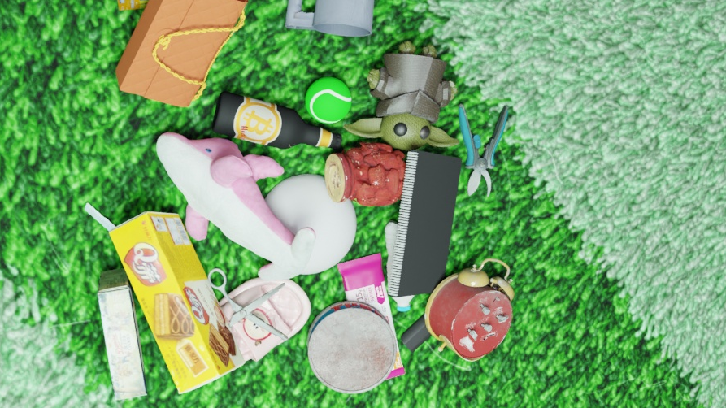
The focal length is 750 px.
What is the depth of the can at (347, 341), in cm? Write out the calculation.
Edges: (352, 300), (352, 393)
Real size ≈ 13.8 cm
Apparent size = 393 - 300 = 93 px
Depth = focal length · real size / apparent size = 750 · 13.8 / 93 = 111.3 cm
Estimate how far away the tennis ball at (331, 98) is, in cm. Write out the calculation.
Edges: (328, 76), (328, 124)
Real size ≈ 6.8 cm
Apparent size = 124 - 76 = 48 px
Depth = focal length · real size / apparent size = 750 · 6.8 / 48 = 106.2 cm
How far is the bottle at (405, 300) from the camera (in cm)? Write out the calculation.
Edges: (386, 224), (406, 311)
Real size ≈ 13.5 cm
Apparent size = √((406 - 386)² + (311 - 224)²) = 89 px
Depth = focal length · real size / apparent size = 750 · 13.5 / 89 = 113.8 cm
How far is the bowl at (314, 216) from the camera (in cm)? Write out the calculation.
Edges: (295, 175), (334, 266)
Real size ≈ 14.3 cm
Apparent size = √((334 - 295)² + (266 - 175)²) = 99 px
Depth = focal length · real size / apparent size = 750 · 14.3 / 99 = 108.3 cm
